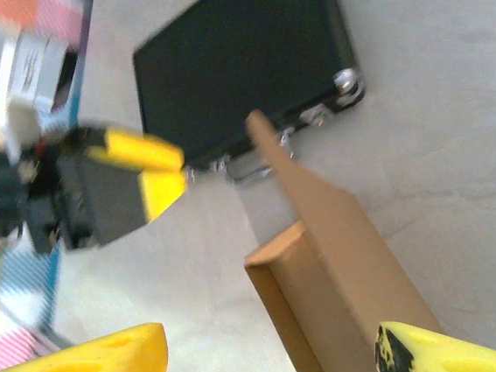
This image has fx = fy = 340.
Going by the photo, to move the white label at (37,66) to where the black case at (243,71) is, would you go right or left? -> right
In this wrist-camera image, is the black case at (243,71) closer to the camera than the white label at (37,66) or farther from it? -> farther
